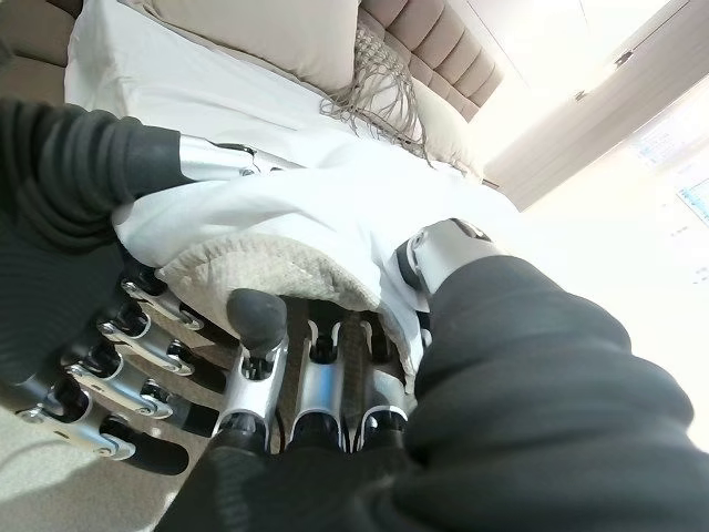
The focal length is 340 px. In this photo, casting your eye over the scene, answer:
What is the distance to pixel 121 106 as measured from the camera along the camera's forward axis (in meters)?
0.550
